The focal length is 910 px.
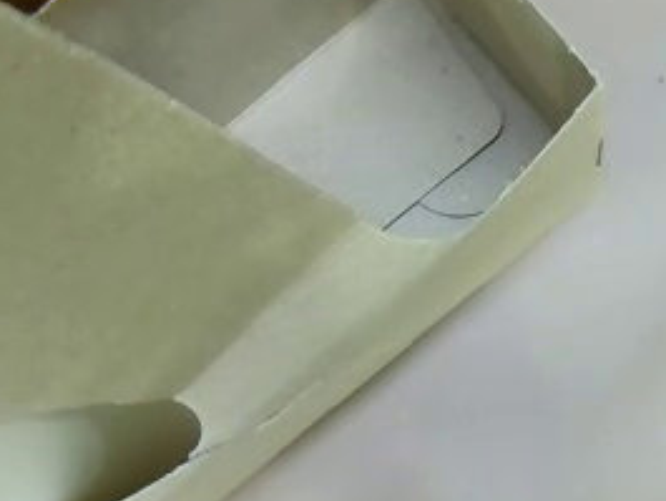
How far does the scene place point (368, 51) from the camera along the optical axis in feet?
0.87

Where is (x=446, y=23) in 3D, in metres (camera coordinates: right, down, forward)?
(0.031, -0.066, 0.258)

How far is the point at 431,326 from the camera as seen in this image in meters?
0.24

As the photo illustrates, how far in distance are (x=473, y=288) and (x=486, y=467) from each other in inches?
1.88

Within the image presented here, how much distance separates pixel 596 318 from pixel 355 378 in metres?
0.07

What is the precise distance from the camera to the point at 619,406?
227 mm

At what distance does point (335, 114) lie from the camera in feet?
0.87

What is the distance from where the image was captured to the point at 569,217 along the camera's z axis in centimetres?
23.8

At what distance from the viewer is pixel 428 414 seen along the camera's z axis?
24.2 cm

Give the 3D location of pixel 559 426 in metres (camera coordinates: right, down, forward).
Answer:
(0.059, 0.046, 0.231)

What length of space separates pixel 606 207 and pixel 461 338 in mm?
53

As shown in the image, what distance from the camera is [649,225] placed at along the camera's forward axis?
23.2cm

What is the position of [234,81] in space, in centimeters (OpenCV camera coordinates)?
(-2.9, -4.8, 25.9)

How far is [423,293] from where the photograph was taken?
0.20 metres

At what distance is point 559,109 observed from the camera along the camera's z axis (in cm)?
22.2
